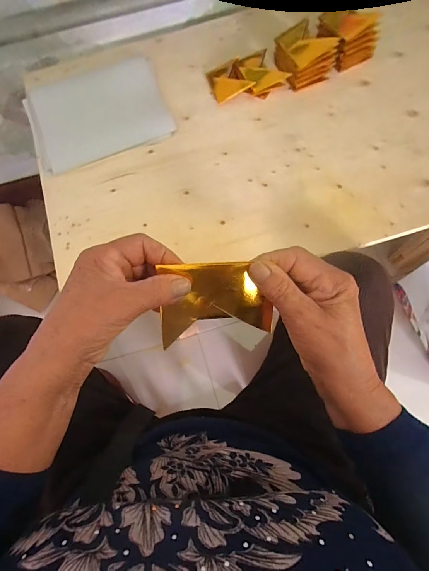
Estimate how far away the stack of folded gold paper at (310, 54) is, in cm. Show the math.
Endpoints: (283, 72), (336, 37)
Physical size ≈ 12.5 cm
Size in pixels = √((336 - 283)² + (72 - 37)²) = 64 px
Focal length ≈ 310 px
Depth = focal length × physical size / size in pixels = 310 × 12.5 / 64 = 60.5 cm
